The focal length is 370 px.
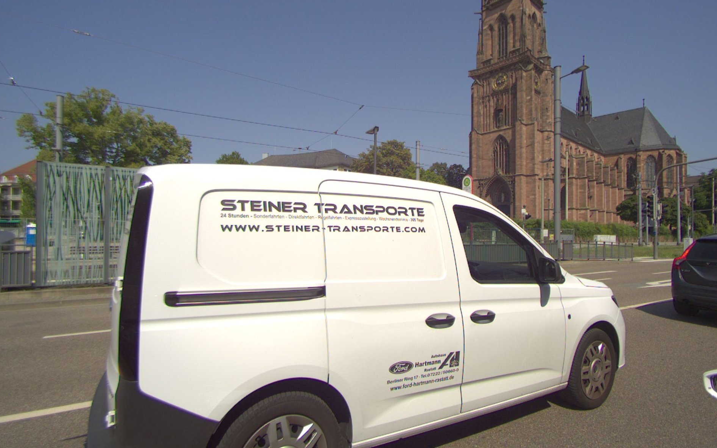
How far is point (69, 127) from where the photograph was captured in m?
48.9

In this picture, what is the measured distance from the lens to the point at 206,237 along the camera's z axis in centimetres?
172

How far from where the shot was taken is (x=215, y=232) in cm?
174

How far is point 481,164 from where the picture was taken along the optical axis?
74.3m

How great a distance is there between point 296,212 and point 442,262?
38.8 inches

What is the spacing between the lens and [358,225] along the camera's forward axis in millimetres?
2151

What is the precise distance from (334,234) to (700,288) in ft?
22.6

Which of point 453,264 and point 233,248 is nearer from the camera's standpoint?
point 233,248

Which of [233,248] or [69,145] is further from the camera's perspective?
[69,145]

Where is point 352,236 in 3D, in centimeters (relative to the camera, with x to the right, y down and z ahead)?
(-3, 7, 211)

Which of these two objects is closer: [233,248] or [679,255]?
[233,248]

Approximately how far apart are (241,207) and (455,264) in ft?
4.52

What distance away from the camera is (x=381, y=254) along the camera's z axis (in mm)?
2165

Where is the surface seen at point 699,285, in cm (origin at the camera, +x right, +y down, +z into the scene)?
(558, 97, 607)

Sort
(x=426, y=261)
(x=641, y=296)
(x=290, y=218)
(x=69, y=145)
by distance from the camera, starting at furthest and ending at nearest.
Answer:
(x=69, y=145), (x=641, y=296), (x=426, y=261), (x=290, y=218)

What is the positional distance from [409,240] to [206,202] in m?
1.18

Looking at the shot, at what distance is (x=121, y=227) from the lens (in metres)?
1.58

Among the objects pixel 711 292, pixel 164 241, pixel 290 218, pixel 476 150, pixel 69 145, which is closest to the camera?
pixel 164 241

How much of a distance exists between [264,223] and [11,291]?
8.98 m

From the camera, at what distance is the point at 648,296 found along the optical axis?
26.8 ft

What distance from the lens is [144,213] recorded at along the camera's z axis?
1.65 metres

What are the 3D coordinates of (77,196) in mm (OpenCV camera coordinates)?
(-6243, -590, 8325)

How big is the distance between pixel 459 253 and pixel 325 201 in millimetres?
967
